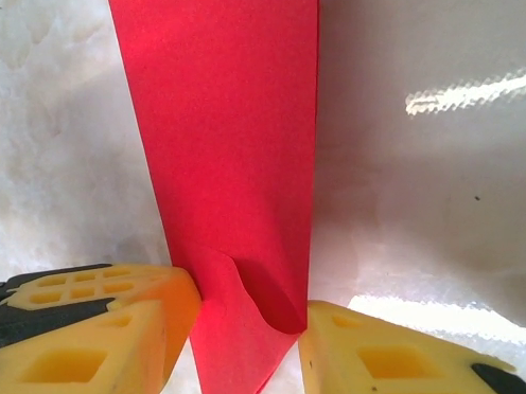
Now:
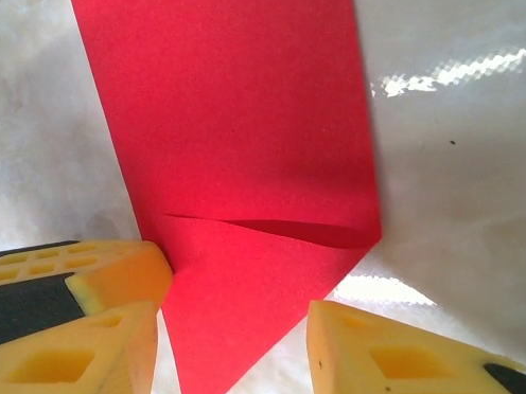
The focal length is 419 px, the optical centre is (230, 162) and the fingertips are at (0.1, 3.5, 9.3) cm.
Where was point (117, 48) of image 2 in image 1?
[159, 88]
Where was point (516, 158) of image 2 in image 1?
out of view
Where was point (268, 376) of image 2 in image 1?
out of view
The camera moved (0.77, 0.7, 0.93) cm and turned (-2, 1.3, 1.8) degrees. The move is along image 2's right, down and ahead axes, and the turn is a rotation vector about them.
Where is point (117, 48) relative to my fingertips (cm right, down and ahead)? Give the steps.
Same point in image 1: (159, 88)
Lens distortion: small
Corrected for the turn = (159, 88) rotated by (2, -1.3, -1.8) degrees = (146, 75)
Parallax in x = 146 - 117 = 29 px
Pixels from centre = 146 - 230 = -84 px
Depth = (focal length × move right - pixels from centre × move ahead) / parallax = (419 × 0.77 - (-84) × 0.93) / 29 = (322.63 - (-78.12)) / 29 = 400.75 / 29 = 13.8 cm
Right of the camera = (x - centre x) × depth / focal length = (117 - 230) × 13.8 / 419 = -3.7 cm
Down from the camera = (y - centre y) × depth / focal length = (48 - 162) × 13.8 / 419 = -3.8 cm
Offset = (right, down, depth) - fingertips = (-3.7, -3.8, 13.8) - (0.1, 3.5, 9.3) = (-3.8, -7.3, 4.5) cm
Between the fingers? no
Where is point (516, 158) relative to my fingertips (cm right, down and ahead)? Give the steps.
Same point in image 1: out of view, so can't triangulate
Depth ≈ 7.6 cm
Right of the camera = (x - centre x) × depth / focal length = (516 - 230) × 7.6 / 419 = 5.2 cm
Down from the camera = (y - centre y) × depth / focal length = (158 - 162) × 7.6 / 419 = -0.1 cm
Offset = (right, down, depth) - fingertips = (5.2, -0.1, 7.6) - (0.1, 3.5, 9.3) = (5.1, -3.6, -1.7) cm
Between the fingers? no
